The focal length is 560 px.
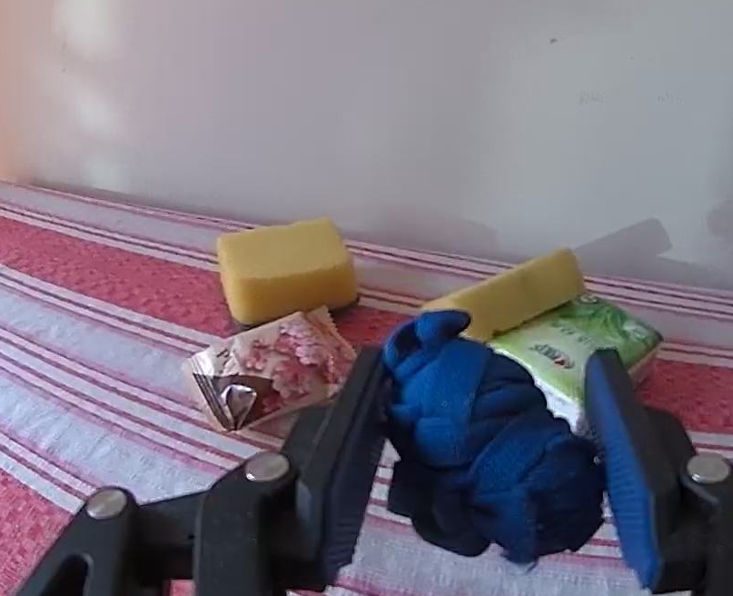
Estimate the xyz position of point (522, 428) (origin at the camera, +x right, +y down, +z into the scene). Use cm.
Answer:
(2.6, 2.3, 9.1)

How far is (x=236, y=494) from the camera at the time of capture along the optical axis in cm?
7.7

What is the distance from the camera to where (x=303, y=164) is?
13.61 inches

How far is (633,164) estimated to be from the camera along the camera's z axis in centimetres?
28.4

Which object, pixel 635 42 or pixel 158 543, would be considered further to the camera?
pixel 635 42

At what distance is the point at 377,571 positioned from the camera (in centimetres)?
16.5

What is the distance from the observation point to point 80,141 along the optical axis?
1.286 feet

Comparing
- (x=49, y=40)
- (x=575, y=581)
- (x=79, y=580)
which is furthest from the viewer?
(x=49, y=40)

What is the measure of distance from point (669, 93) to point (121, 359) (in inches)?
12.31

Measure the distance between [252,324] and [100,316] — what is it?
8.5 cm

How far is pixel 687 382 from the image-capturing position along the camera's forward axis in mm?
231

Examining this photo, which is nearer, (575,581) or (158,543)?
(158,543)

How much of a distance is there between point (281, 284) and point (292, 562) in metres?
0.187

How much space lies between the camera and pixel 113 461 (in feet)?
0.642

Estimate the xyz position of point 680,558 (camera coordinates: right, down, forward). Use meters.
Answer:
(0.039, 0.036, 0.060)

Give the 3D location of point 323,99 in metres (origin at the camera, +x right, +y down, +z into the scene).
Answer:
(-0.028, -0.117, 0.319)

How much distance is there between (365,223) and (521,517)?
0.934 ft

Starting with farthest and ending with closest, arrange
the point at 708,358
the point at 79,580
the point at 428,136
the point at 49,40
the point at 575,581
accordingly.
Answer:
the point at 49,40 > the point at 428,136 > the point at 708,358 > the point at 575,581 > the point at 79,580

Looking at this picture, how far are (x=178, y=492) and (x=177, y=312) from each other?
11.0cm

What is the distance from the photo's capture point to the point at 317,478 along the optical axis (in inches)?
3.23

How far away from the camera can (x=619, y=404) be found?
0.284ft

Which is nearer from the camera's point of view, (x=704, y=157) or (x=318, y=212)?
(x=704, y=157)

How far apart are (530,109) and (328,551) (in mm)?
272
